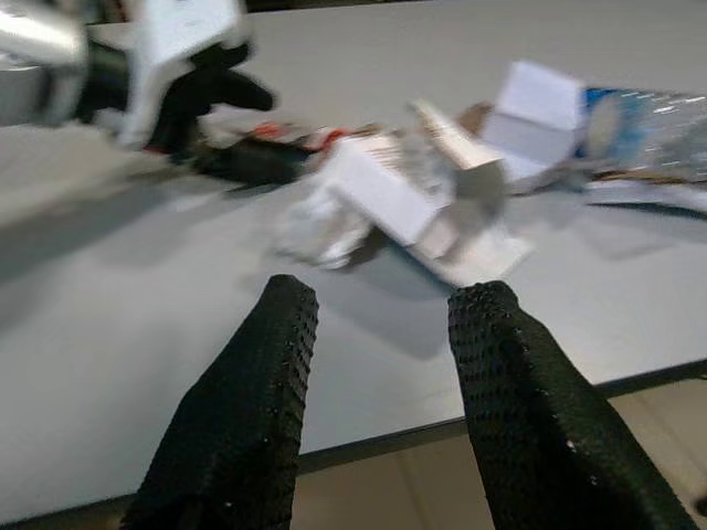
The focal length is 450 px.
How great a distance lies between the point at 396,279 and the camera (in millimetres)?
233

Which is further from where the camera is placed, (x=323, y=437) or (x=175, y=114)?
(x=175, y=114)

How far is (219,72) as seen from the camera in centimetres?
22.5

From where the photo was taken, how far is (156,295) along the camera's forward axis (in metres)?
0.230

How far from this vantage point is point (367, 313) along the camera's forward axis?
21.8cm

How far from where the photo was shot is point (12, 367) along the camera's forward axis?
20.0 centimetres

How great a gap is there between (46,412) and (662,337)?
27.0cm

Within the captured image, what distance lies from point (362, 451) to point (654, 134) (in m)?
0.249

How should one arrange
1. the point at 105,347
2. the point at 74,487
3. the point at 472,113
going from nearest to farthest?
the point at 74,487
the point at 105,347
the point at 472,113

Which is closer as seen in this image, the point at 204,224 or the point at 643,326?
the point at 643,326

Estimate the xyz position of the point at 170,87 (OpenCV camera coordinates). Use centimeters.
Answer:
(-9.3, -8.8, 22.4)

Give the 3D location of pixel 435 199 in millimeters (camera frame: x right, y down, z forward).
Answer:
(36, -29, 203)

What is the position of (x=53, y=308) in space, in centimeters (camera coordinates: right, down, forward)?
(-15.2, 2.3, 22.5)

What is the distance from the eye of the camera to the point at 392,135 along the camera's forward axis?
0.232 meters

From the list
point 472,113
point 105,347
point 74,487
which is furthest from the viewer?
point 472,113

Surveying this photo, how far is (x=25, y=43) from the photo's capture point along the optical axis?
0.196m

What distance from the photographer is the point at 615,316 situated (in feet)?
0.706

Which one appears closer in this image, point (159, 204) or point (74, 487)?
point (74, 487)

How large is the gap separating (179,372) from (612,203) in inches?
10.39

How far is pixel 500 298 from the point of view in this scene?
0.085 meters

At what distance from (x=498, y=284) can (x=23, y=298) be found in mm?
244

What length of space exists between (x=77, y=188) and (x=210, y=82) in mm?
143
